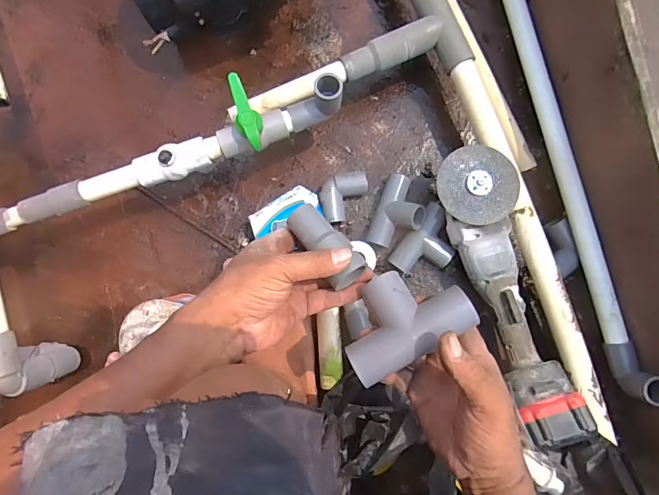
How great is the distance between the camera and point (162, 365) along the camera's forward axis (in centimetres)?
30.7

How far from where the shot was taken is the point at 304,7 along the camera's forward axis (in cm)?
62.6

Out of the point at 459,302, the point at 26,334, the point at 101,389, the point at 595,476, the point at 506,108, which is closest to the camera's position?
the point at 101,389

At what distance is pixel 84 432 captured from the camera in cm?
15.8

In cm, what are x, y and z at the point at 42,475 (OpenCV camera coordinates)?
(-9.8, 7.8, 14.4)

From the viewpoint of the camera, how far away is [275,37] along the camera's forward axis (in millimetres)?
626

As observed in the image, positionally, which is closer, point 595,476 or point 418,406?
point 418,406

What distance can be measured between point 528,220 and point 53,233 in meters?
0.668

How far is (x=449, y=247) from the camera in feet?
1.874

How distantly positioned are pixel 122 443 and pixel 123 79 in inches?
24.31

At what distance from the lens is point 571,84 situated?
1.742ft

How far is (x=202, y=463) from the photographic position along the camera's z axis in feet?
0.553

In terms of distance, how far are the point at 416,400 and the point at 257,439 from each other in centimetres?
23.4

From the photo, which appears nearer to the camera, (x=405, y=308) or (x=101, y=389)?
(x=101, y=389)

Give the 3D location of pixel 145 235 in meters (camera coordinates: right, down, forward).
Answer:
(-0.272, -0.017, 0.620)

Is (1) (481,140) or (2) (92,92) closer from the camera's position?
(1) (481,140)

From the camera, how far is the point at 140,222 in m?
0.621

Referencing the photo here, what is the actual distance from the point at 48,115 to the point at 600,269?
81.1 centimetres

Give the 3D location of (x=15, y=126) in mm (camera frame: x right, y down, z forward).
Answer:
(-479, -184, 640)

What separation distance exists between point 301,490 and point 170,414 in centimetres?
7.7

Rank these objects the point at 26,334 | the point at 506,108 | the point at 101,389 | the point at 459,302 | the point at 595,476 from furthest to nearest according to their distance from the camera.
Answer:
1. the point at 26,334
2. the point at 506,108
3. the point at 595,476
4. the point at 459,302
5. the point at 101,389

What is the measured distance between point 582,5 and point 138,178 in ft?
1.803

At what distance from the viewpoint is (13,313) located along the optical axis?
2.033ft
